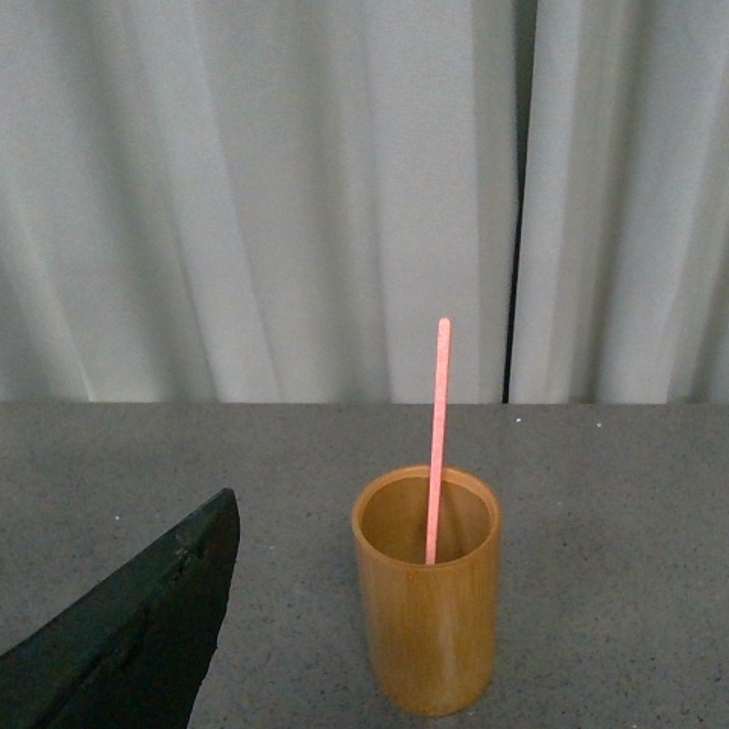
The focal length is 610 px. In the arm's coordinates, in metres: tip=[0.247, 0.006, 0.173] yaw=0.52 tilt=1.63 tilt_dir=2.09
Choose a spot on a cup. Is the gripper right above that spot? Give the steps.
Cup: at (429, 614)
Spot straight below the gripper: below the picture
Gap right in the picture ≈ -0.011 m
Gap up in the picture ≈ 0.138 m
Picture right, in the arm's axes = (cos(yaw), sin(yaw)) = (cos(0.52), sin(0.52)) = (0.868, 0.497)
Picture up, in the arm's axes = (-sin(yaw), cos(yaw)) = (-0.497, 0.868)
Move = gap right * picture right + gap up * picture up = -0.011 * (0.868, 0.497) + 0.138 * (-0.497, 0.868) = (-0.078, 0.114) m
Goal = tip + move = (0.247, 0.006) + (-0.078, 0.114) = (0.169, 0.120) m
Length of the move = sqrt((-0.078)^2 + 0.114^2) = 0.138 m
Lined up (within 0.02 m)? 0.138 >= 0.02, so no
